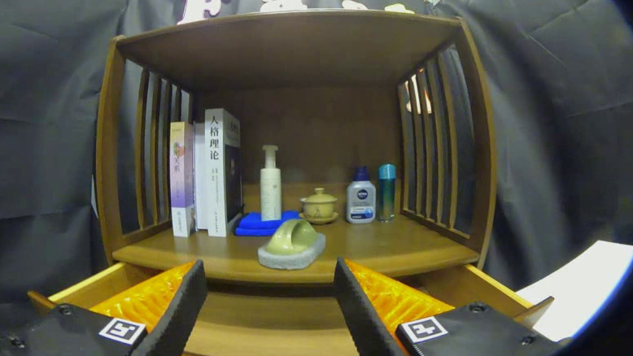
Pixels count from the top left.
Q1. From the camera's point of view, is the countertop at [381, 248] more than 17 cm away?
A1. Yes.

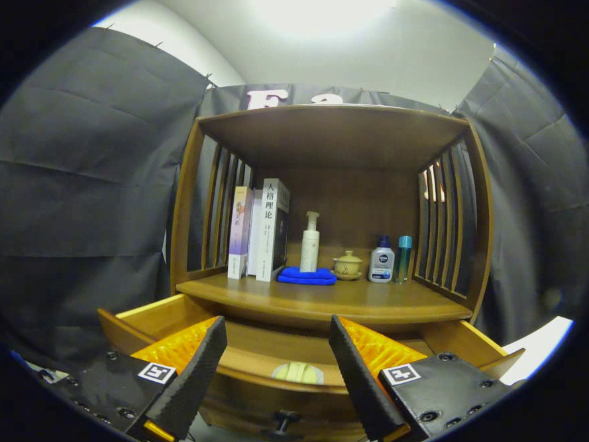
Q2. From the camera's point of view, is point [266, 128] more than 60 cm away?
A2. No.

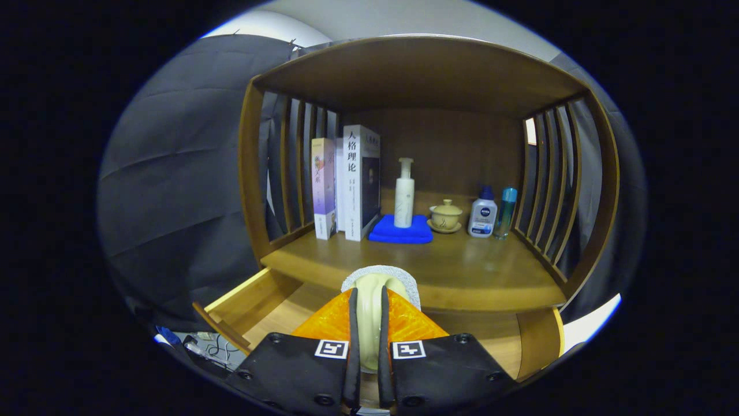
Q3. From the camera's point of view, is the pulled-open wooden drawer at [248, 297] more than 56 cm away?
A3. No.

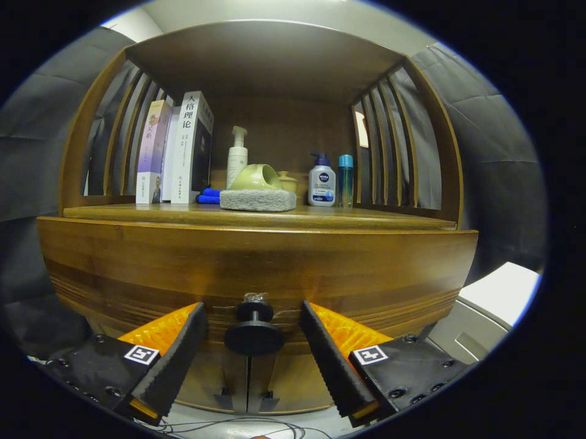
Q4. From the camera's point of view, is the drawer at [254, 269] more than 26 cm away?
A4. No.

